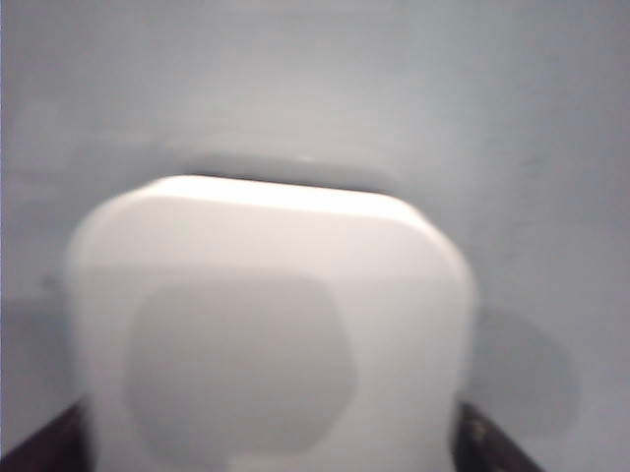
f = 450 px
the point at x=477, y=429 depth (from camera):
4 in
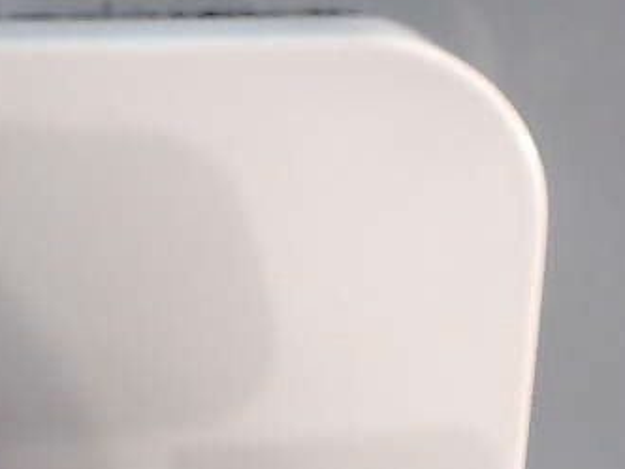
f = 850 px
the eraser at x=177, y=336 depth (from camera):
3 in
